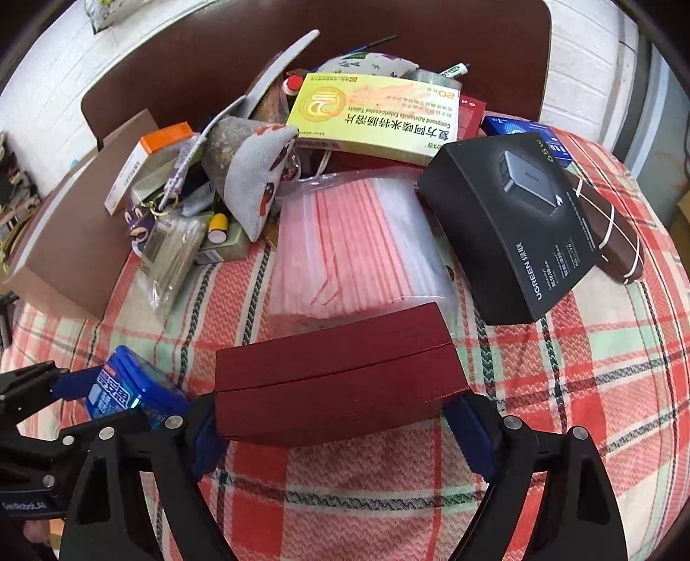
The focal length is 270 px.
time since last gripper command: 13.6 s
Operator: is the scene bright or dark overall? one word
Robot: Bright
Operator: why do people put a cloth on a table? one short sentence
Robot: It protects the surface from spills and scratches.
Operator: I want to know how far the stiff dark red box at <337, 376> is from the spot at <364, 397>.
Robot: The direct distance between the stiff dark red box at <337, 376> and the spot at <364, 397> works out to 10 mm.
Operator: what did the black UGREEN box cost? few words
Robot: Can't tell from a photo
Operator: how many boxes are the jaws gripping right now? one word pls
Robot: One
Operator: The spot at <351, 267> farther than the spot at <364, 397> by?
Robot: Relative to the spot at <364, 397>, the spot at <351, 267> is further back by 52 mm.
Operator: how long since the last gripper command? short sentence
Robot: The last gripper command was 13.6 s ago.
